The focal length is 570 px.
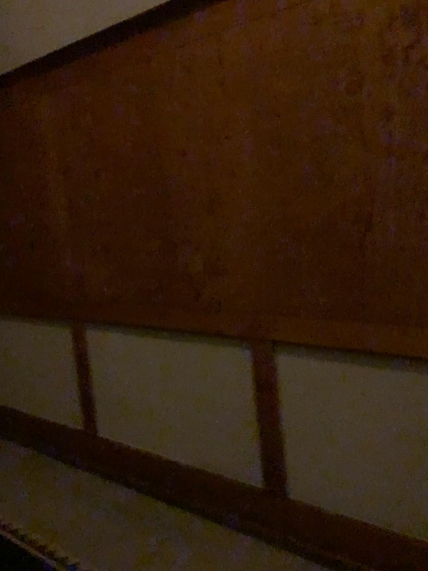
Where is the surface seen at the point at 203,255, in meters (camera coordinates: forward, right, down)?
(2.41, -0.05, -0.13)

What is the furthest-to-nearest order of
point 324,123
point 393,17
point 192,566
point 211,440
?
point 211,440
point 192,566
point 324,123
point 393,17

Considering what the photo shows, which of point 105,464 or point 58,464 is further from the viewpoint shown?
point 58,464

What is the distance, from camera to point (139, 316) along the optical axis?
277 centimetres

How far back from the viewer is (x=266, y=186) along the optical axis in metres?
2.14

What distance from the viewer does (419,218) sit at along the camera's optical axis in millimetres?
1772

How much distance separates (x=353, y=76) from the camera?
183 centimetres

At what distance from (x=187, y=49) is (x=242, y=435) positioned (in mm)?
1637

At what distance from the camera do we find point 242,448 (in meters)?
2.49

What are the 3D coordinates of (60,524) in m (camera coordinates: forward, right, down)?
(2.69, -0.72, 1.12)

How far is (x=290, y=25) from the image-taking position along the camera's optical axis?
1.95m

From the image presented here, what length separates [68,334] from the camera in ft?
10.6

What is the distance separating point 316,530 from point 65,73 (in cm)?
240

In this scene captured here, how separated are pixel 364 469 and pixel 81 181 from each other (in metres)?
1.88

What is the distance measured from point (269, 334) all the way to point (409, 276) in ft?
2.09

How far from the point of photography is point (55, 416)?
3.48 m

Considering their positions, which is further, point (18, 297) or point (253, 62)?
point (18, 297)

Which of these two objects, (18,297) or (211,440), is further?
(18,297)

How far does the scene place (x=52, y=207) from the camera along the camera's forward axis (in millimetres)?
3077

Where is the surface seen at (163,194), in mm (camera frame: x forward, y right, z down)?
(2505, -224, -403)

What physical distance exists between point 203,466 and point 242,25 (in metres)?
1.91

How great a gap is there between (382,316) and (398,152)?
0.54 m

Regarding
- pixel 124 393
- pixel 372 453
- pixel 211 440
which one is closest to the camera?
pixel 372 453
